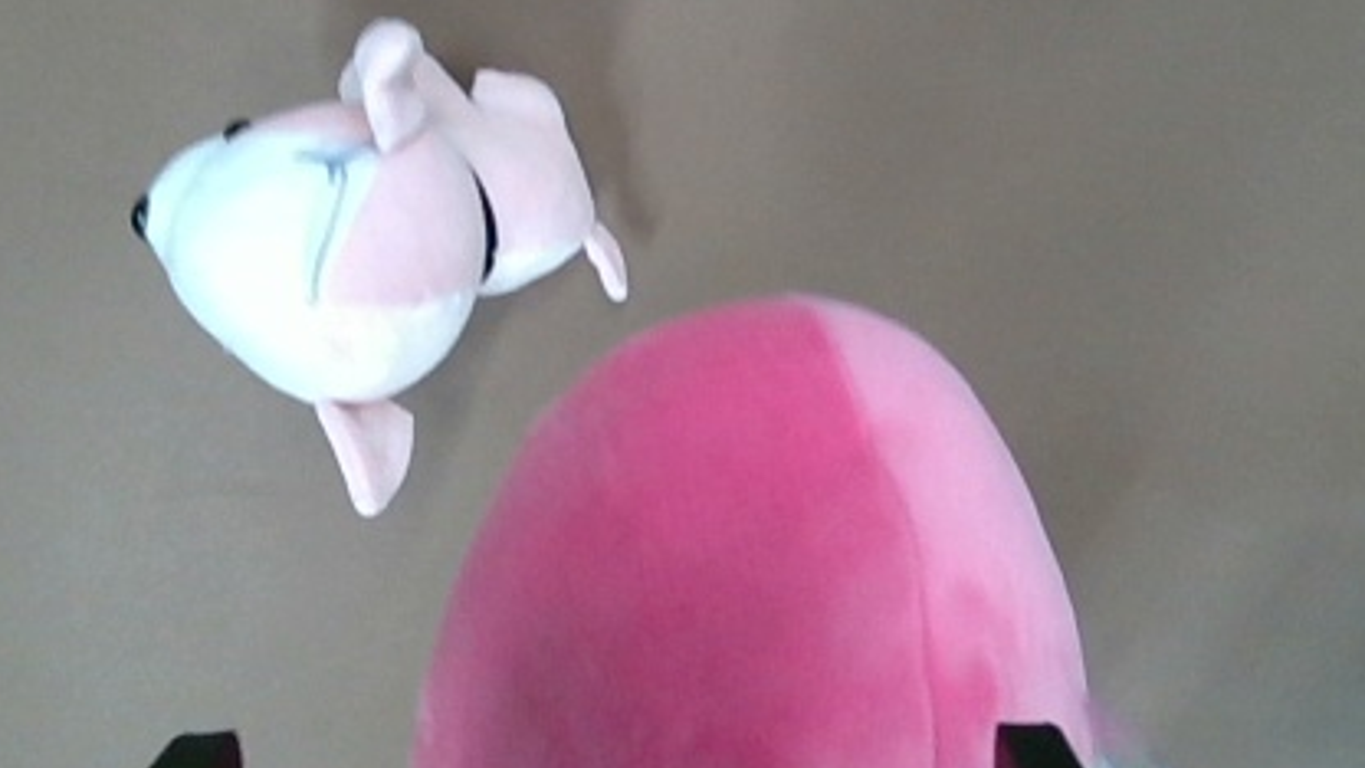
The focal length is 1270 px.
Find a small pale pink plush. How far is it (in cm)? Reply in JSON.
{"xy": [336, 237], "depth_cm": 40.5}
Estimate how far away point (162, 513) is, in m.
0.63
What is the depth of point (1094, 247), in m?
0.60
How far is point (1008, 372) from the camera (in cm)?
62.4
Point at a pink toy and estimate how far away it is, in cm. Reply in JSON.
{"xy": [756, 605], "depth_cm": 21.5}
